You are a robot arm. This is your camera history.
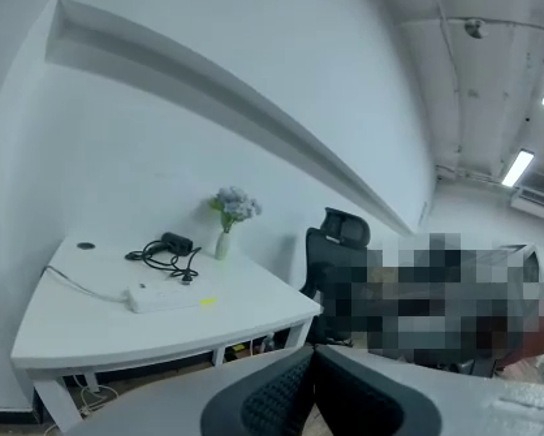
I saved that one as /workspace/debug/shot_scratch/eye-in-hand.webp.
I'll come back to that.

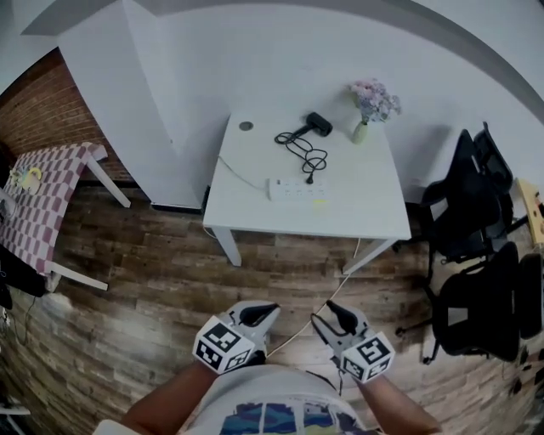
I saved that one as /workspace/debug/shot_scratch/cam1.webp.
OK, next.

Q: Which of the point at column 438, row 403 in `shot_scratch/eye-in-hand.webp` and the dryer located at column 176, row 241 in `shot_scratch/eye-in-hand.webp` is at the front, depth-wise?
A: the point at column 438, row 403 in `shot_scratch/eye-in-hand.webp`
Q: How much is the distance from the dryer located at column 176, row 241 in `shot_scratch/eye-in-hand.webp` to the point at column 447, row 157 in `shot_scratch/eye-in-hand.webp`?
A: 4.60 m
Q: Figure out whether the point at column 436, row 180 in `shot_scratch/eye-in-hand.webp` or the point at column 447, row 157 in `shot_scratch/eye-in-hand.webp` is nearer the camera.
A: the point at column 447, row 157 in `shot_scratch/eye-in-hand.webp`
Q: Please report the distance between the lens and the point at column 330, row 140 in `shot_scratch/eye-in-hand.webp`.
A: 1.19 m
